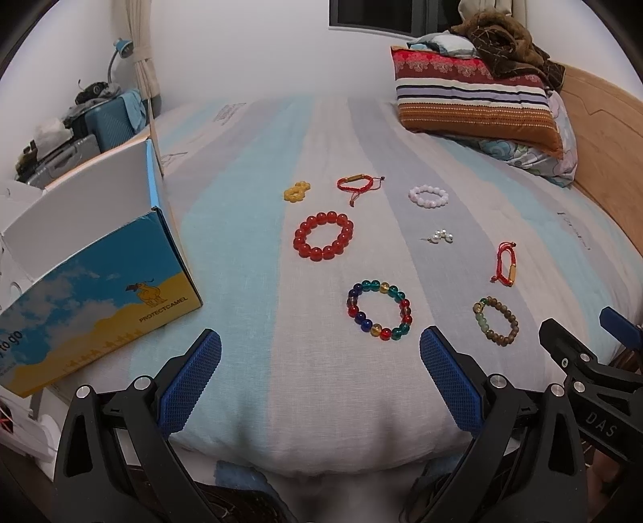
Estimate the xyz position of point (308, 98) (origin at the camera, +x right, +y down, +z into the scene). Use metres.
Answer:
(-0.055, -0.795, 0.997)

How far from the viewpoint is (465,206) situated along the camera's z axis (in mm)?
369

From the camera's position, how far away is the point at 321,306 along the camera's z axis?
22.7 centimetres

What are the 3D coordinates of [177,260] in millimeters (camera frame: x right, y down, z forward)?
(-115, -3, 177)

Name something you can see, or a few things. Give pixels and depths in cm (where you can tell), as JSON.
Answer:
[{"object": "red bead bracelet", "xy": [324, 237]}, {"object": "open box", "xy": [97, 297]}, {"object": "multicolored bracelet", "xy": [380, 311]}, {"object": "striped bed", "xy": [249, 225], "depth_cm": 30.8}]

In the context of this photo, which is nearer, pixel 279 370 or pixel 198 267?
pixel 279 370

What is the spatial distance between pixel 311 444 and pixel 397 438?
0.213ft

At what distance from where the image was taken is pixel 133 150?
0.827 ft

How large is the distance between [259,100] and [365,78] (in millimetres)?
542

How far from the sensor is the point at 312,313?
22.2 cm

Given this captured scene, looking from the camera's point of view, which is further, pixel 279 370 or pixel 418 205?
pixel 418 205

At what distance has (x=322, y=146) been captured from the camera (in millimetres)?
567

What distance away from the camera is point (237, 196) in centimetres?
36.2

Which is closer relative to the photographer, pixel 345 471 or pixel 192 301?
pixel 345 471

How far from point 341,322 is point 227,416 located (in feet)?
0.419

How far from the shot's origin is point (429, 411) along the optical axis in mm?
156

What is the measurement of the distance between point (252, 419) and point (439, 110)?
97.0 cm

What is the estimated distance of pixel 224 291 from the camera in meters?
0.236
